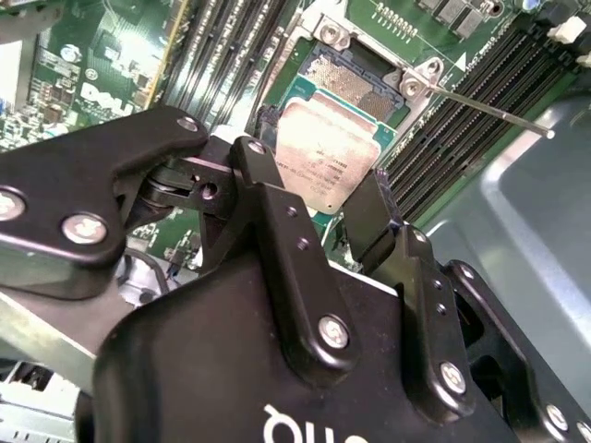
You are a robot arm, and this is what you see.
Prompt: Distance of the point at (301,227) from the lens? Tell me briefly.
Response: The point at (301,227) is at a depth of 8.9 centimetres.

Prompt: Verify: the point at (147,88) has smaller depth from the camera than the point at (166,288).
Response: Yes

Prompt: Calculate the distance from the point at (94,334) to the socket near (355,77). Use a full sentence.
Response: The vector from the point at (94,334) to the socket near (355,77) has a length of 15.6 centimetres.

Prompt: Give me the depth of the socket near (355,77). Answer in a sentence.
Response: The distance between the camera and the socket near (355,77) comes out to 17.4 centimetres.

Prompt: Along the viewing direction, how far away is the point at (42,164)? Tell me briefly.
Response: The depth at the point at (42,164) is 6.8 centimetres.

